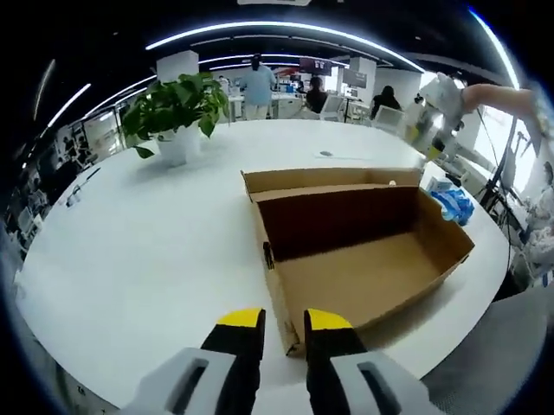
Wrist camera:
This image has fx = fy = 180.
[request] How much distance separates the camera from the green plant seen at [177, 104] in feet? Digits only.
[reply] 1.1
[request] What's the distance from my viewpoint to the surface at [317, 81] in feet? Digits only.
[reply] 6.7
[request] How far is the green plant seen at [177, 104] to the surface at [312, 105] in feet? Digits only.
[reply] 8.3
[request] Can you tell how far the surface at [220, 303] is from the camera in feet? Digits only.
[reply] 0.7
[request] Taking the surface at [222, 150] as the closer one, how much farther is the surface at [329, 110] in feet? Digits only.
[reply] 5.5
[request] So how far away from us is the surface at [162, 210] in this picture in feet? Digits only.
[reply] 1.1
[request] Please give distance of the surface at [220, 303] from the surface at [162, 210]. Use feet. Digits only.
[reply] 0.8
